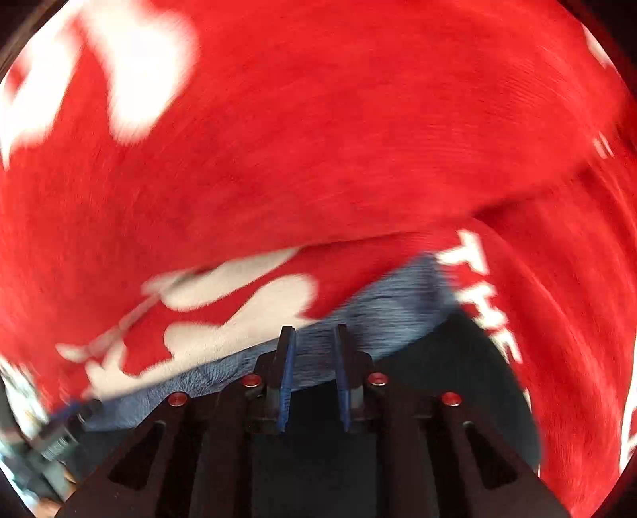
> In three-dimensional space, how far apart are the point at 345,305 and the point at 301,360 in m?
0.036 m
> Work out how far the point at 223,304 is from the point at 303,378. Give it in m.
0.054 m
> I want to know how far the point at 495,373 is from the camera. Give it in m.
0.082 m
